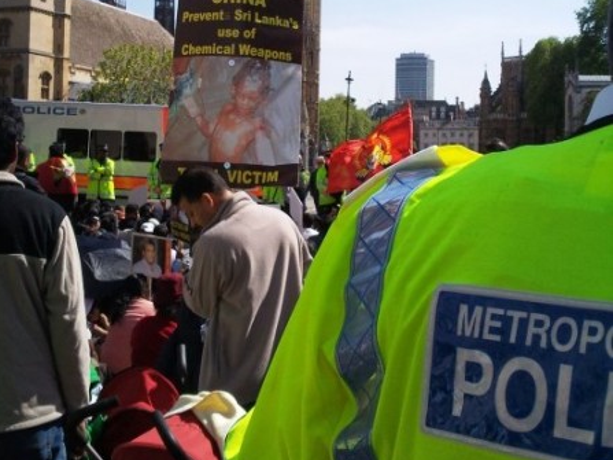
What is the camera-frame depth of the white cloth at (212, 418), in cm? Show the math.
Edges: (164, 414), (223, 450)
True size parallel to the image plane ≈ 20.0 cm
Size in pixels = √((223 - 164)² + (450 - 414)²) = 69 px
Focal length ≈ 880 px
Distance = focal length · true size / size in pixels = 880 · 20.0 / 69 = 255.1 cm
